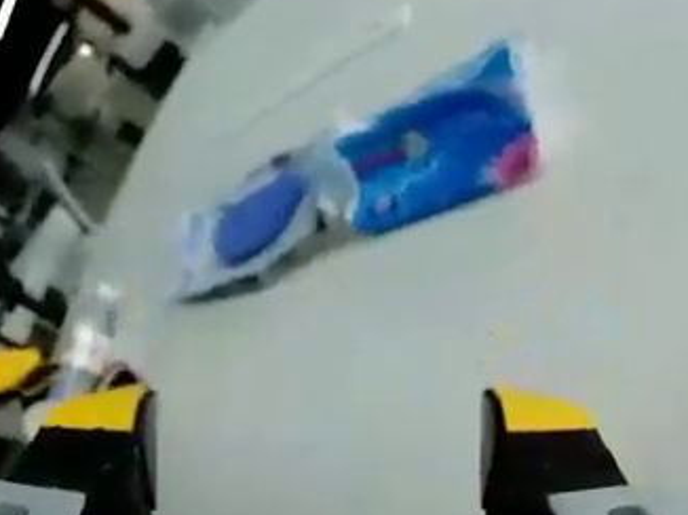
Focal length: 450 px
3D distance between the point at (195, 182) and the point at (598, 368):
51 cm
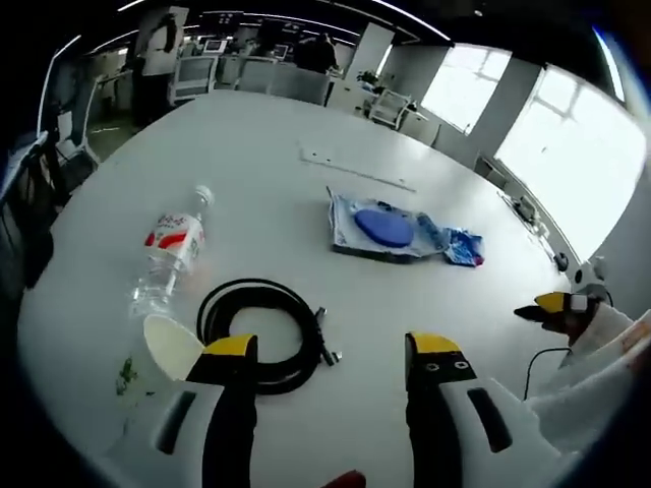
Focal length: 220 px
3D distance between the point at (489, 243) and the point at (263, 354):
60 cm
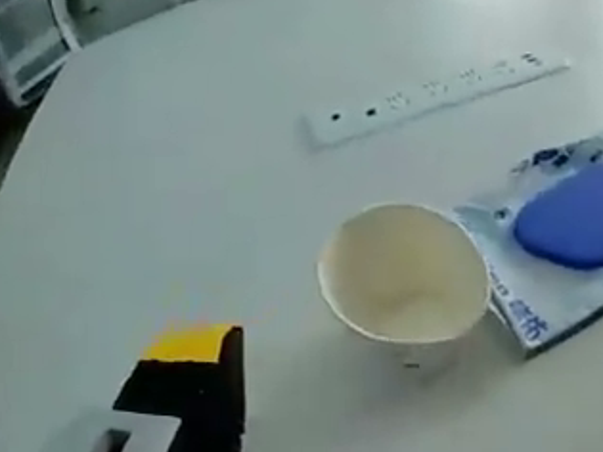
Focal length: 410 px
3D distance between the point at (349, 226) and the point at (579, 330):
15 cm
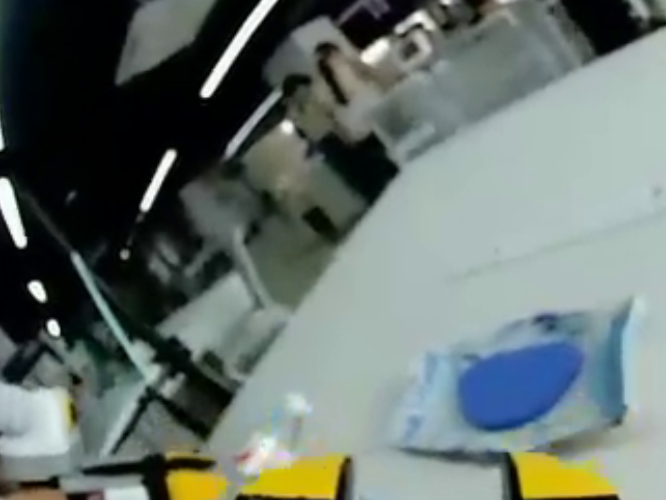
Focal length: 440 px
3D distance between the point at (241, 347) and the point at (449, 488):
175 cm
